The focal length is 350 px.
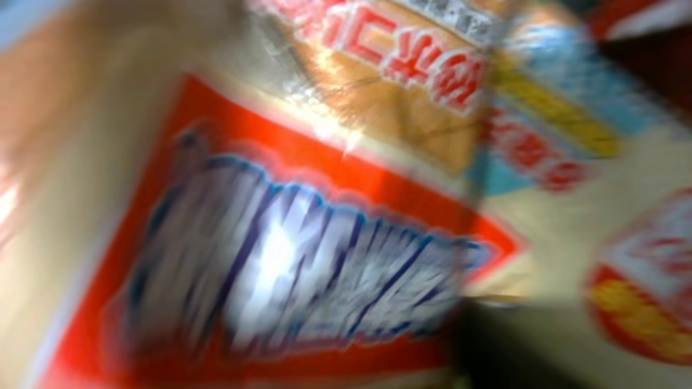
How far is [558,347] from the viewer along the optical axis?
0.311ft

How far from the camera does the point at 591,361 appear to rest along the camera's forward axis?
0.093 metres

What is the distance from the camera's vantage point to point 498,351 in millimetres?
76

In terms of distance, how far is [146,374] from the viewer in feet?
0.207

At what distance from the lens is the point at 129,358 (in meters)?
0.062

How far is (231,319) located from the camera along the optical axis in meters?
0.074

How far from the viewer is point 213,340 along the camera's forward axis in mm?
72
